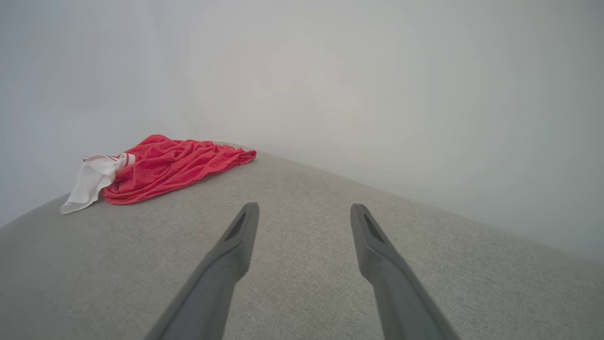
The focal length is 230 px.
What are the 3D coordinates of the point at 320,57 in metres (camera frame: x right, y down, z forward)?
(0.039, -0.232, 0.487)

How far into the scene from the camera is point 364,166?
52.9 cm

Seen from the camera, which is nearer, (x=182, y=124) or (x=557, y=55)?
(x=557, y=55)

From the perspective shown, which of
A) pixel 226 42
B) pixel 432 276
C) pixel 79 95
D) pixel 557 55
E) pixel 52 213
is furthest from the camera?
pixel 79 95

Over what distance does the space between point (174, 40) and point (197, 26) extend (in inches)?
6.18

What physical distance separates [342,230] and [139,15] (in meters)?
0.990

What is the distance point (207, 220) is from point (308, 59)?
15.18 inches

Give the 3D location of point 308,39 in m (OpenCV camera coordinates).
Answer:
(0.015, -0.269, 0.485)

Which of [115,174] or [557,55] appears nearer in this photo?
[557,55]

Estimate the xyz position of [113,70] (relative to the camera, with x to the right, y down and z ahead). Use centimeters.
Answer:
(-63.4, -33.5, 76.8)

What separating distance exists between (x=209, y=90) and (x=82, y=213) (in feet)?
1.686

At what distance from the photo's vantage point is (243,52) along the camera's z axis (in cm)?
60.4

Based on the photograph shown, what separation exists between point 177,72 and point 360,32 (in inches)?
27.36

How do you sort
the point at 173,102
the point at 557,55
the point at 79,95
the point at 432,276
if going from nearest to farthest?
the point at 432,276 < the point at 557,55 < the point at 79,95 < the point at 173,102

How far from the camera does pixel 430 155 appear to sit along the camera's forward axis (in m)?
0.444

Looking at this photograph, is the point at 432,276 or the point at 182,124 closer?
the point at 432,276

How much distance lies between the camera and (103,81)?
753mm

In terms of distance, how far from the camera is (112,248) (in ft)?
0.954

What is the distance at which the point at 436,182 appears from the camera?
0.456 meters

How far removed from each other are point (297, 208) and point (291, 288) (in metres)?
0.123

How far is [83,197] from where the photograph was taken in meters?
0.373

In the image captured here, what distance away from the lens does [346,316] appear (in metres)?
0.202

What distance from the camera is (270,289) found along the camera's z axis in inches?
8.95
